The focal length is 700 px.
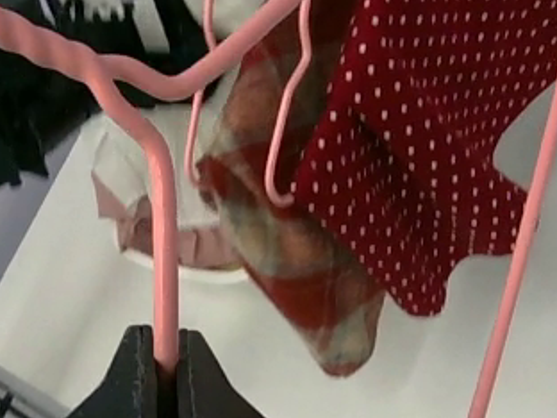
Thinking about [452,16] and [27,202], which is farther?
[27,202]

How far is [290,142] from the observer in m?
0.418

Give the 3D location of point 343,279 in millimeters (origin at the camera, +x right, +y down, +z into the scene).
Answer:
(41, 46, 464)

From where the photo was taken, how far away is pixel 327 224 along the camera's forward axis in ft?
1.377

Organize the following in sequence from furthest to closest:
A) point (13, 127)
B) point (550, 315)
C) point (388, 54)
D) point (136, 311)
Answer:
point (136, 311) → point (550, 315) → point (13, 127) → point (388, 54)

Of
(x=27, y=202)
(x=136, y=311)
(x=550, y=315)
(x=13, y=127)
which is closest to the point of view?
(x=13, y=127)

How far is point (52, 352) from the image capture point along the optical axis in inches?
32.70

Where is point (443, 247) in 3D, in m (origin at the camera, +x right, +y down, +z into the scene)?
(0.107, 0.026, 0.478)

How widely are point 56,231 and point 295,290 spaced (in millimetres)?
569

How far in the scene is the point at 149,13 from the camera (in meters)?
0.515

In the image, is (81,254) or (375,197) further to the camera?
(81,254)

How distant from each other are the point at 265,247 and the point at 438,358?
26.2cm

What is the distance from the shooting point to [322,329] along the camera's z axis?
0.479 meters

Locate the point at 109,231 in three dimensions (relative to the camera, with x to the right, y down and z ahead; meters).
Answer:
(-0.216, 0.028, 0.877)

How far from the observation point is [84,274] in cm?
86.5

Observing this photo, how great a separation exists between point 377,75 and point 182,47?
18.0 cm

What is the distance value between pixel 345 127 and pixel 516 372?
302 mm

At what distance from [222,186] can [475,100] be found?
0.548 ft

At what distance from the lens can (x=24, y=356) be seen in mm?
852

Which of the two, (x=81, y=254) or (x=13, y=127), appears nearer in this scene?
(x=13, y=127)

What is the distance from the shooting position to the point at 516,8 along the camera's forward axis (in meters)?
0.458

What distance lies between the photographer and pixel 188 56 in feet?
1.734

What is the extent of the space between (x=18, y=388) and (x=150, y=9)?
538 millimetres
